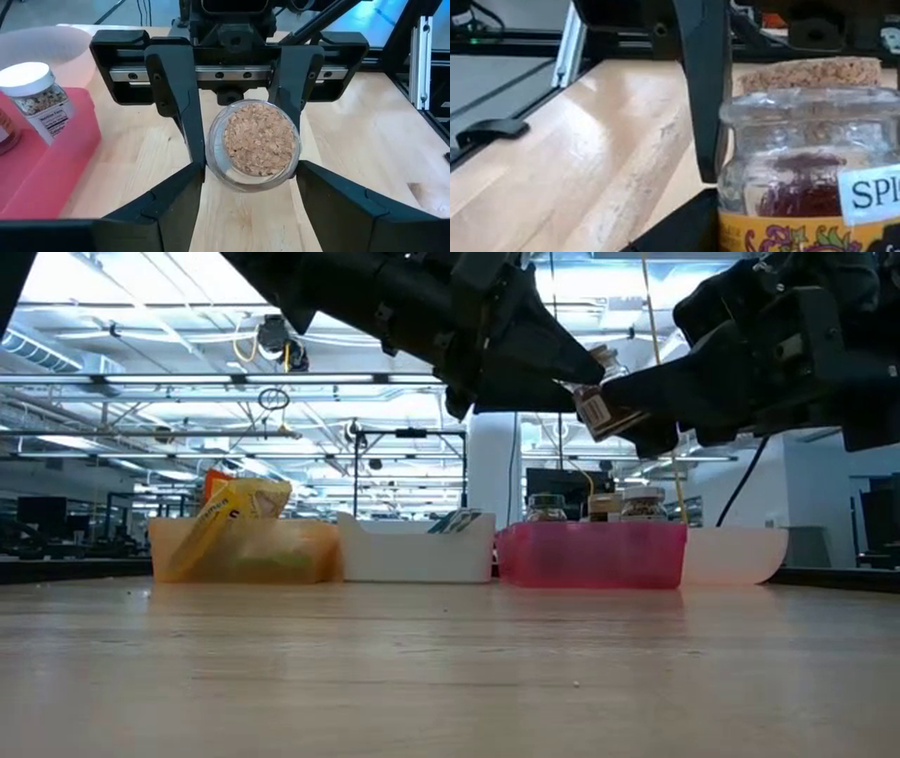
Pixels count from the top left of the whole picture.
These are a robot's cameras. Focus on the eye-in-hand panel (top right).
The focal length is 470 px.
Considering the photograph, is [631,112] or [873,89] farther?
[631,112]

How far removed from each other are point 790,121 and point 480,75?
11.446ft

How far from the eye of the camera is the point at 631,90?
567 millimetres

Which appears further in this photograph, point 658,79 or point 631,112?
point 658,79

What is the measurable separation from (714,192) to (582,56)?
1.912ft

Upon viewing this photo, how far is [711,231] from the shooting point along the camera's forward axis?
0.282 ft

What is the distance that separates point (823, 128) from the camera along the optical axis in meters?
0.082

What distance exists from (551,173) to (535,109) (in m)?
0.150

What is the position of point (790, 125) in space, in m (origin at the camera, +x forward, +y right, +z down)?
(0.083, 0.021, 0.000)

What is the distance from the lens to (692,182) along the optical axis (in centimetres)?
37.3

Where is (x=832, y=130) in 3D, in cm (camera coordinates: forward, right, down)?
(8.1, 2.9, 0.1)

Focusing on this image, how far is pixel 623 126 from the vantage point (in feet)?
1.567

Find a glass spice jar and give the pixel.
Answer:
[820, 242]

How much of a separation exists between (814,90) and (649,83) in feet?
1.656

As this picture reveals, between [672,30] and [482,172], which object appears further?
[482,172]

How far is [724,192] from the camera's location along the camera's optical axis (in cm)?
9.0

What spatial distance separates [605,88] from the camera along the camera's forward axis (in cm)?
58.4

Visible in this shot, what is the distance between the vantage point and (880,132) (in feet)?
0.266
